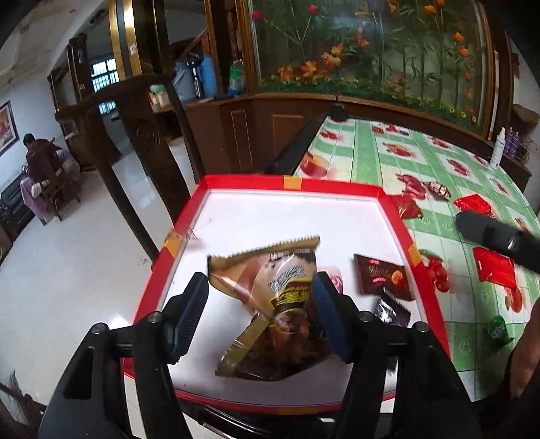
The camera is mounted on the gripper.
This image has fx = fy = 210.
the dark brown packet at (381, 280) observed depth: 0.166 m
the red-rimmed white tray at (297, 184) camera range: 0.281 m
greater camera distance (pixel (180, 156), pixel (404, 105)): Pixel (180, 156)
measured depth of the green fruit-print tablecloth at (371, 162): 0.381 m
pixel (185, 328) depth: 0.077 m
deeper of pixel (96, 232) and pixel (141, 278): Pixel (96, 232)
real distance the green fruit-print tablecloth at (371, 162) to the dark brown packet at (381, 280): 0.305 m
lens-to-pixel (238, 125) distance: 1.400 m
